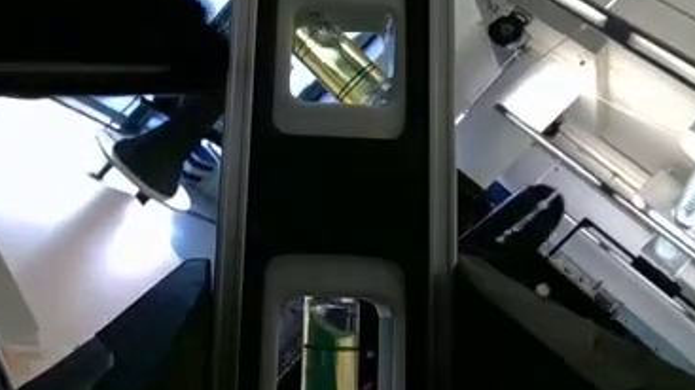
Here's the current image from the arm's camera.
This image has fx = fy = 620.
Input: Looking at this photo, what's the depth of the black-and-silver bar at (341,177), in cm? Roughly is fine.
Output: 10 centimetres
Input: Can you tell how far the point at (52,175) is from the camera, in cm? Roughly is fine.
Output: 124 centimetres
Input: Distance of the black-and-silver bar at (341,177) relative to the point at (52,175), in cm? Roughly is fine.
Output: 130 centimetres
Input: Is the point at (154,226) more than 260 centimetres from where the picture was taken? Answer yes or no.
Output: No
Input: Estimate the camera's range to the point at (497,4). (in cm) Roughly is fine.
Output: 498 centimetres
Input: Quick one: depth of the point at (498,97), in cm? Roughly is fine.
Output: 490 centimetres
